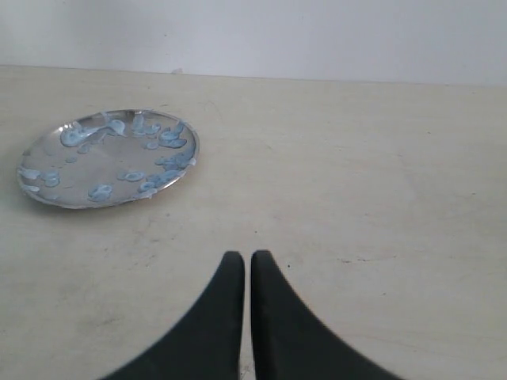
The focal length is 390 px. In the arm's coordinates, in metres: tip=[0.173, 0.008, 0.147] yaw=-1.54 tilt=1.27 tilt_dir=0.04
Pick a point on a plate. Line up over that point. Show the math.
Plate: pixel (112, 157)
Going straight down, the gripper lands: below the picture
Gap right in the picture ~ -0.168 m
Gap up in the picture ~ 0.308 m
Picture right, in the arm's axes = (cos(yaw), sin(yaw)) = (cos(-1.54), sin(-1.54)) = (0.031, -1.000)
Picture up, in the arm's axes = (-sin(yaw), cos(yaw)) = (1.000, 0.031)
Move = gap right * picture right + gap up * picture up = -0.168 * (0.031, -1.000) + 0.308 * (1.000, 0.031) = (0.303, 0.178) m
Target = tip + move = (0.173, 0.008) + (0.303, 0.178) = (0.476, 0.186) m
Distance to move = sqrt(0.303**2 + 0.178**2) = 0.351 m
Lined up to begin with (within 0.02 m)? 0.351 >= 0.02, so no
